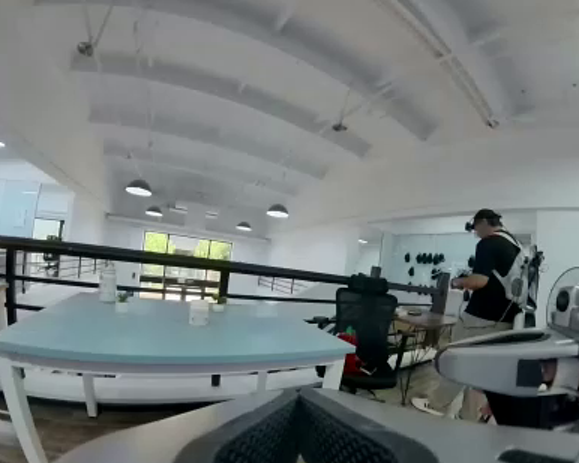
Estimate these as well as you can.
[request] What's the depth to point (356, 241), in metres? Roughly is fine. Number only.
[reply] 5.2
[request] What's the depth to point (384, 159), in metres? Roughly is fine. Number only.
[reply] 4.5
[request] What's the depth to point (429, 324), in metres? Roughly is fine. Number only.
[reply] 1.8
[request] What's the depth to point (476, 201), in metres? Roughly is fine. Number only.
[reply] 2.8
[request] What's the depth to point (386, 140), in metres? Roughly is fine. Number only.
[reply] 4.3
